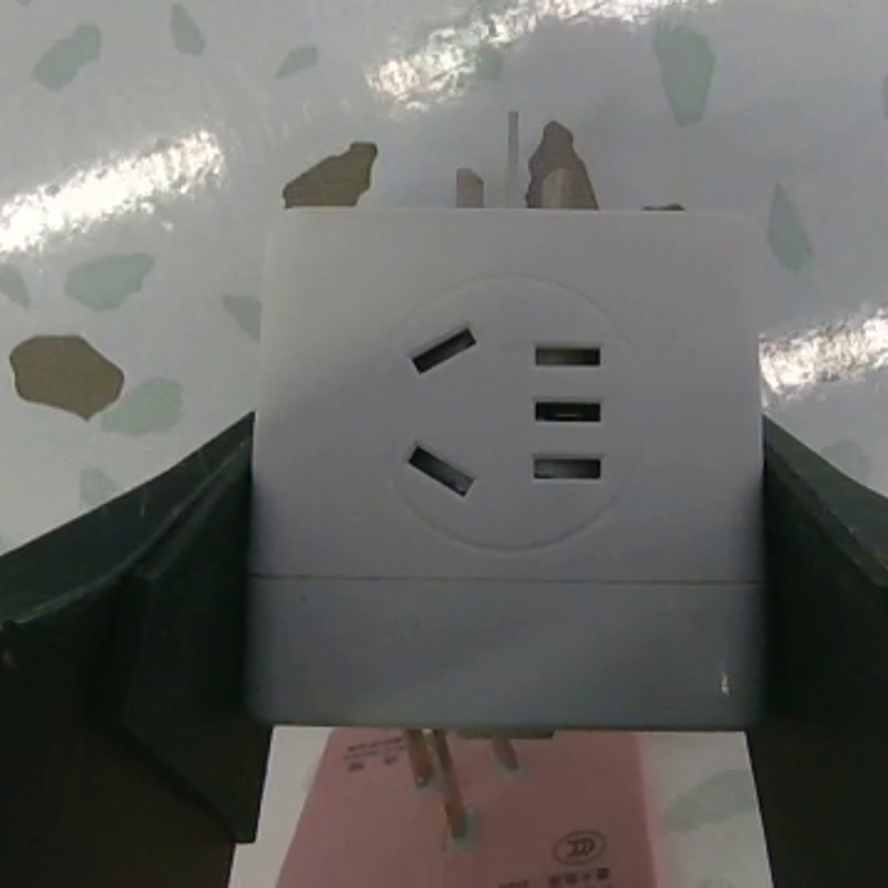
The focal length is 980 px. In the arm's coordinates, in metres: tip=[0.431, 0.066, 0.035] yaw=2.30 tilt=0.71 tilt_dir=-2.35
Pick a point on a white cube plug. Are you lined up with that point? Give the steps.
White cube plug: pixel (507, 517)
Going straight down, the gripper lands at: (509, 425)
Error right in the image ≈ 0.003 m
Error up in the image ≈ 0.000 m
Image right, in the arm's axes = (cos(yaw), sin(yaw)) = (cos(2.30), sin(2.30)) = (-0.666, 0.746)
Image up, in the arm's axes = (-sin(yaw), cos(yaw)) = (-0.746, -0.666)
Move = error right × image right + error up × image up = 0.003 × (-0.666, 0.746) + 0.000 × (-0.746, -0.666) = (-0.002, 0.002) m
Target = tip + move = (0.431, 0.066) + (-0.002, 0.002) = (0.429, 0.068) m
Length of the move = √((-0.002)² + 0.002²) = 0.003 m
Lined up (within 0.02 m)? 0.003 < 0.02, so yes
